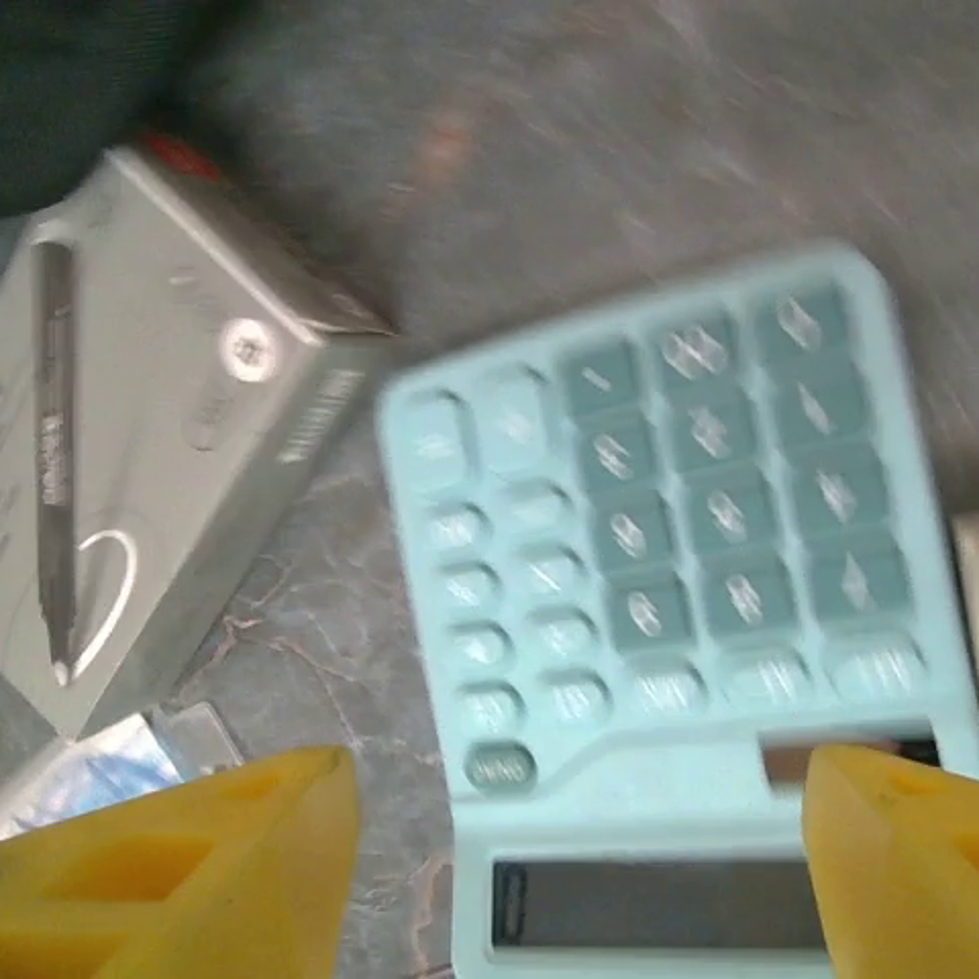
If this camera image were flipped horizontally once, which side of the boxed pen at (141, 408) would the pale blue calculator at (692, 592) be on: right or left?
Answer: Left
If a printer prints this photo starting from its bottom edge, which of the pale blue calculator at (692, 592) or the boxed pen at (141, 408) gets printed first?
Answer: The pale blue calculator
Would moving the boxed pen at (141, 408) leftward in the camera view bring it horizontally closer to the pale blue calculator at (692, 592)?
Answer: No
